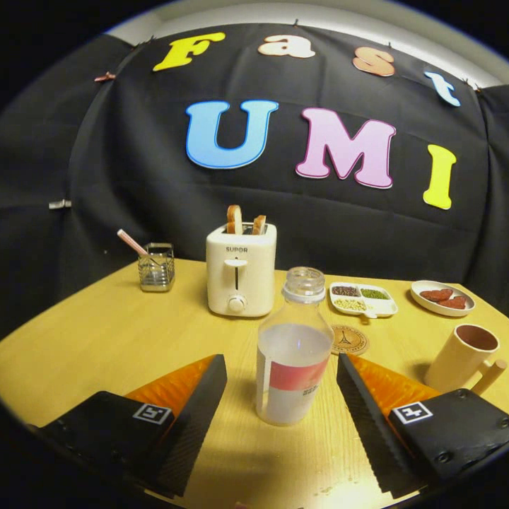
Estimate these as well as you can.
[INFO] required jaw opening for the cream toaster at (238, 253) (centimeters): 11.4
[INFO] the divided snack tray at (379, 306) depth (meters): 0.487
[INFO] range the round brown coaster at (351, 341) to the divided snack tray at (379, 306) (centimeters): 17.3
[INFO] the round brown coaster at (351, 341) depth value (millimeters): 355
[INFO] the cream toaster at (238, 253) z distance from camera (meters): 0.361
